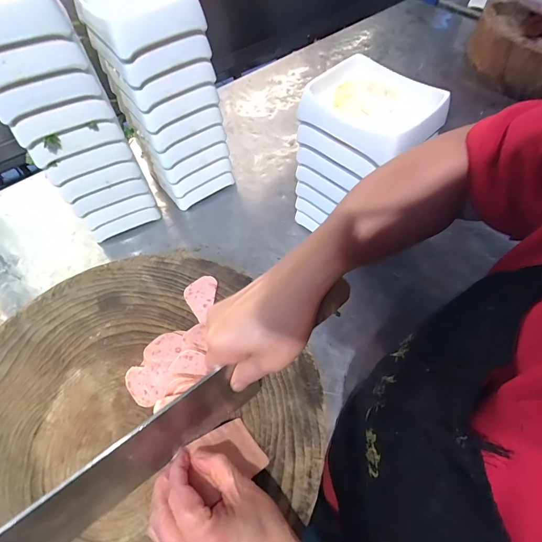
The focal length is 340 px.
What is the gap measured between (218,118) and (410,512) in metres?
0.56

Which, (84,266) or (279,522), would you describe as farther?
(84,266)

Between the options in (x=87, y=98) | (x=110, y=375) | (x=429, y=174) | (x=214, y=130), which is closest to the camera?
(x=429, y=174)

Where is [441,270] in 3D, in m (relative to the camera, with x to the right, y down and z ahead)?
(0.289, -0.001, 0.576)

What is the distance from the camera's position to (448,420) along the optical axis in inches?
8.26

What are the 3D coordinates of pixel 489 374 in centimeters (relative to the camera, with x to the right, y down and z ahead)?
(13.8, 6.5, 21.4)

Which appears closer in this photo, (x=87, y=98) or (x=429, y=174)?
(x=429, y=174)

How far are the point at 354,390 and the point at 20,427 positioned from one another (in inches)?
15.61

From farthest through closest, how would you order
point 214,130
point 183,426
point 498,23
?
point 498,23
point 214,130
point 183,426

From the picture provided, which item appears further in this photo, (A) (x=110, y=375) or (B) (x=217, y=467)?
(A) (x=110, y=375)

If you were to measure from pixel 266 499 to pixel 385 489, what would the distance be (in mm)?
97

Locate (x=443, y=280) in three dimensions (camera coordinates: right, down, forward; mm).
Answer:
(293, 16, 576)

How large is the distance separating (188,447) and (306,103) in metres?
0.42

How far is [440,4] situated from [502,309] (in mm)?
1193

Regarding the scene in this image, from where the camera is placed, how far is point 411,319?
53.7 centimetres

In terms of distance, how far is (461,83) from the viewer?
0.81 m

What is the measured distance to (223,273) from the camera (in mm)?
462

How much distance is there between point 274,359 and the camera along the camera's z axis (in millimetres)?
245

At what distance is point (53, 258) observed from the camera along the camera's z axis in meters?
0.62

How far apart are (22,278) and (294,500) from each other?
1.892 ft

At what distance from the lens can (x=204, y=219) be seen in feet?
2.10

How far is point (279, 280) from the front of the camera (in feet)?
0.83

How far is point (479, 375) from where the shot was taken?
21.8 centimetres
